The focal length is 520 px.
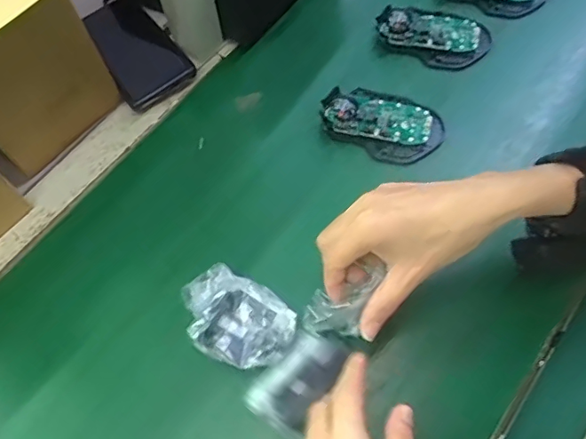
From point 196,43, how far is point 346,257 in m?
0.311

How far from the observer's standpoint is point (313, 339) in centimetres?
38.4

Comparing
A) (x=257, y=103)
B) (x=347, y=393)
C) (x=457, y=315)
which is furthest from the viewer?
(x=257, y=103)

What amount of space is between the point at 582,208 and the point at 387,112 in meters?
0.207

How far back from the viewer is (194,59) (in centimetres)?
56.5

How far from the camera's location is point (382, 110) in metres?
0.526

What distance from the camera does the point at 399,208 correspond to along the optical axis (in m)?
0.356

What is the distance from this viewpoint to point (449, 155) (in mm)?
529

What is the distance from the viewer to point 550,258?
402 mm

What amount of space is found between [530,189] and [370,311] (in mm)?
137

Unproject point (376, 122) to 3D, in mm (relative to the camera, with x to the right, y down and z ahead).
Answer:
(82, -95, 517)

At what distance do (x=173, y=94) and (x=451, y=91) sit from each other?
0.969ft

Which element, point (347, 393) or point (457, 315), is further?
point (457, 315)

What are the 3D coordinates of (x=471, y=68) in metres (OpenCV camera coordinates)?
(0.193, -0.164, 0.580)

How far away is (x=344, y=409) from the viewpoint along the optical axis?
324mm

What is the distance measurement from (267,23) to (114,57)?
257mm

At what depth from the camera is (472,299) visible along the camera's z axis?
452mm

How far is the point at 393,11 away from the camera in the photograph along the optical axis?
56.4cm

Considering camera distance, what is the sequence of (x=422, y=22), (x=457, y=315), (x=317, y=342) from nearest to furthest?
(x=317, y=342) → (x=457, y=315) → (x=422, y=22)

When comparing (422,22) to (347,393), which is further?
(422,22)

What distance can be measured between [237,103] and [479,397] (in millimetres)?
366

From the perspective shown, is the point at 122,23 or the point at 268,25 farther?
the point at 122,23

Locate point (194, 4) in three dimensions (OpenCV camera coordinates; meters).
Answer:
(-0.097, -0.211, 0.511)
